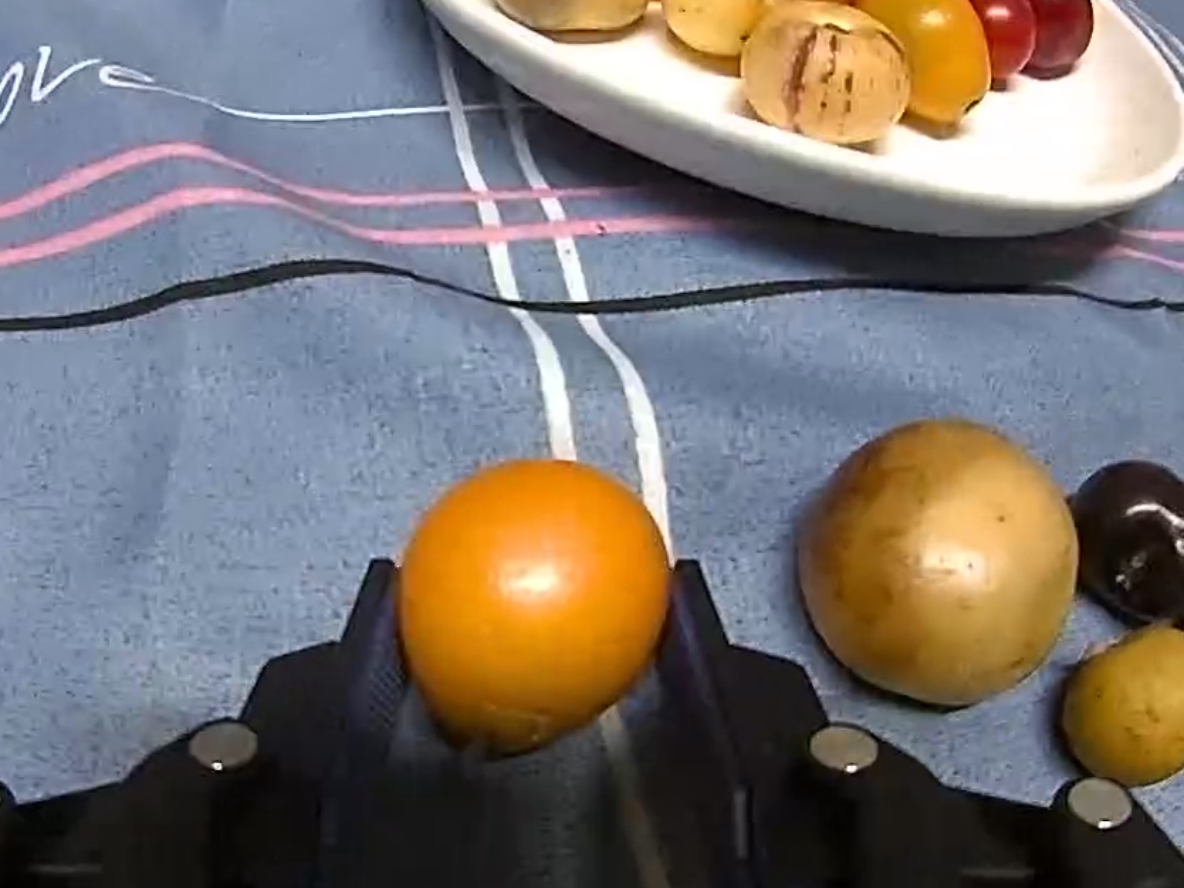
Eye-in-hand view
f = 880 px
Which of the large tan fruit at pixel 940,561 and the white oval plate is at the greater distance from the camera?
the white oval plate
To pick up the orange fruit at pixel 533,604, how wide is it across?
approx. 3.6 centimeters
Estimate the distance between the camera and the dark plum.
approx. 12.3 centimeters
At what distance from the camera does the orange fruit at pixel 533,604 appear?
approx. 9.9 centimeters
